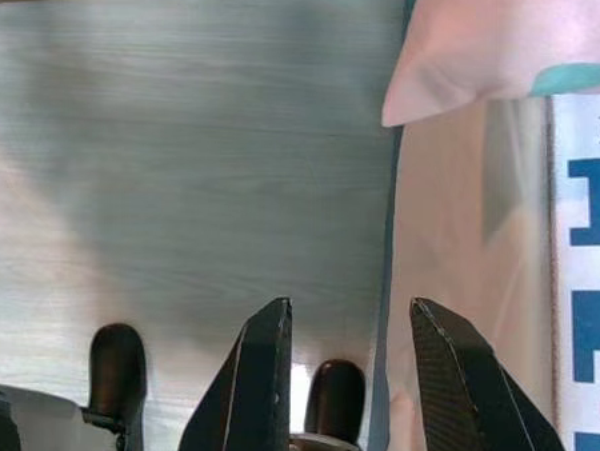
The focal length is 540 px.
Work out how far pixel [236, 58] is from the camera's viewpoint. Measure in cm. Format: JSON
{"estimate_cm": 67.1}

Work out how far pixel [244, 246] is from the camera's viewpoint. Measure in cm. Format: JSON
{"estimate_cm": 66.1}

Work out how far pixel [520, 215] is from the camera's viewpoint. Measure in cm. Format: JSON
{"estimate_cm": 22.1}

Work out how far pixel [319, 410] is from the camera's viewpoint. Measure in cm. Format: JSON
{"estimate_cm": 63.1}

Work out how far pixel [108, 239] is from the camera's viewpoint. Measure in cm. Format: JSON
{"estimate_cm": 67.6}

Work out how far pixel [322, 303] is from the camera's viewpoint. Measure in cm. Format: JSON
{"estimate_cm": 65.2}

